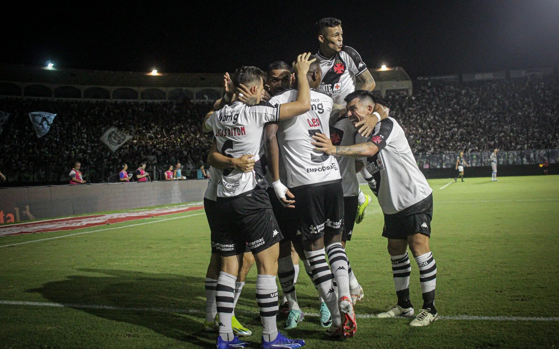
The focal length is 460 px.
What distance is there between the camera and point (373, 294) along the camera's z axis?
5387mm

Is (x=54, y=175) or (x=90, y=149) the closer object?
(x=54, y=175)

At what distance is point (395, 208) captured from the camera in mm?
4672

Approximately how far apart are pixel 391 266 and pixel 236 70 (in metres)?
4.12

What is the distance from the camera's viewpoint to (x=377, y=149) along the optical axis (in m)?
4.52

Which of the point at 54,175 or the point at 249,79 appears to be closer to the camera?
the point at 249,79

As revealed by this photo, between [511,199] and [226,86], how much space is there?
51.3 ft

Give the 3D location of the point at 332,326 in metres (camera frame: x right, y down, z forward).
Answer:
(0.47, 1.36, 4.07)

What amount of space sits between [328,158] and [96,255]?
6004 millimetres

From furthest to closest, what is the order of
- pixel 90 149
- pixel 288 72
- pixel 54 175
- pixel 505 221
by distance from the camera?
1. pixel 90 149
2. pixel 54 175
3. pixel 505 221
4. pixel 288 72

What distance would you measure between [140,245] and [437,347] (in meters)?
7.39

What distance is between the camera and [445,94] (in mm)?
54719

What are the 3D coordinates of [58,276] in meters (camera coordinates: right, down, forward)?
(-3.32, 1.53, 6.89)

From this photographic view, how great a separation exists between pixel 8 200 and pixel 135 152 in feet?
78.8

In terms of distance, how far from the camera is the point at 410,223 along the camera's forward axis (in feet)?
15.1

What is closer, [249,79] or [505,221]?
[249,79]

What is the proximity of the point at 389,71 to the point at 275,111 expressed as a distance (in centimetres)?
5266

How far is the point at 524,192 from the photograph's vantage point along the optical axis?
20156 millimetres

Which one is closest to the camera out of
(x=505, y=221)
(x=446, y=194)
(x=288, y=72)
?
(x=288, y=72)

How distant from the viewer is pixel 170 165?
28688 mm

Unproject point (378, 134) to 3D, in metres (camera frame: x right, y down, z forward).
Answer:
(1.00, -0.40, 4.61)

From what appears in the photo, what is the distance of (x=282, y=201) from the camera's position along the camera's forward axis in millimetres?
4148

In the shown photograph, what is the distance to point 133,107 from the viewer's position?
47250mm
